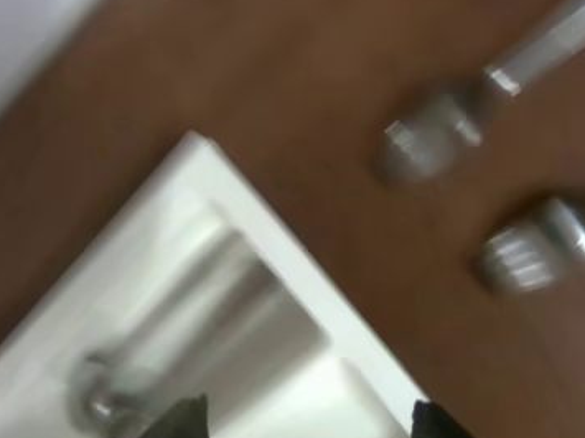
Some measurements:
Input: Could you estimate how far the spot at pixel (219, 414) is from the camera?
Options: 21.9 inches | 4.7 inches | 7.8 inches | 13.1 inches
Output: 13.1 inches
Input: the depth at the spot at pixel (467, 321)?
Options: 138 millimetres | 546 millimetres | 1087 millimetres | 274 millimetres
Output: 274 millimetres
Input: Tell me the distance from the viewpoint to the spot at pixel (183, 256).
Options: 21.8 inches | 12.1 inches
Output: 12.1 inches
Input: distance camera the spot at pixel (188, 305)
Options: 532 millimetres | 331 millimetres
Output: 331 millimetres
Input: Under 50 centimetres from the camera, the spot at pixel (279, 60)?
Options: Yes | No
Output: Yes
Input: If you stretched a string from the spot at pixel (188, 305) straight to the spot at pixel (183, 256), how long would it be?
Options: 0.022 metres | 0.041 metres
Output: 0.041 metres
